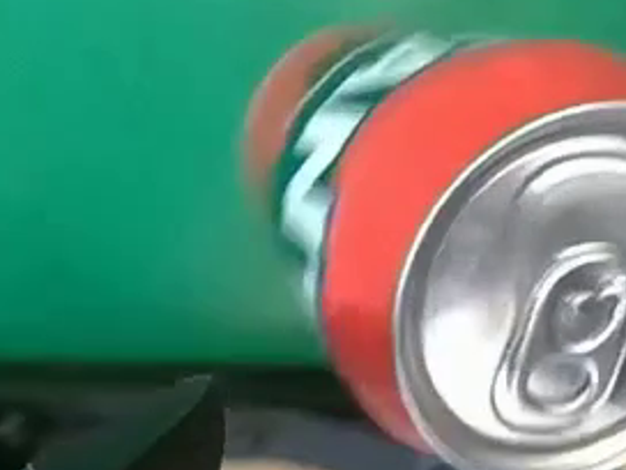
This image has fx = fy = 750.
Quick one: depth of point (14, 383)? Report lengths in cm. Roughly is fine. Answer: 21 centimeters.
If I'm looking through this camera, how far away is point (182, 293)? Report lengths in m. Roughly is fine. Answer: 0.22 meters.
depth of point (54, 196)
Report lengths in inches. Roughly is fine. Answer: 8 inches.
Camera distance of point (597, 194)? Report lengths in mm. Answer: 98 millimeters.
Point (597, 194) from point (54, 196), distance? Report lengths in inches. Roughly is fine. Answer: 6 inches.
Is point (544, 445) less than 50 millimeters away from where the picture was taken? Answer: No.
